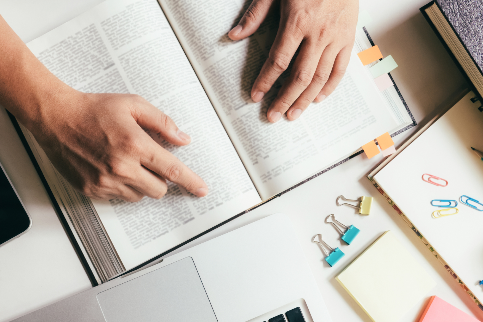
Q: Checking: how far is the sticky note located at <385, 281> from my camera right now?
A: Roughly 47.8 centimetres.
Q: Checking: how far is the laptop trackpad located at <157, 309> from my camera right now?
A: Roughly 45.1 centimetres.
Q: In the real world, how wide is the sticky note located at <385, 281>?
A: Roughly 8.6 centimetres.
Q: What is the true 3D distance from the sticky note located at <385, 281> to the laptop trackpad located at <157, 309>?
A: Roughly 24.4 centimetres.
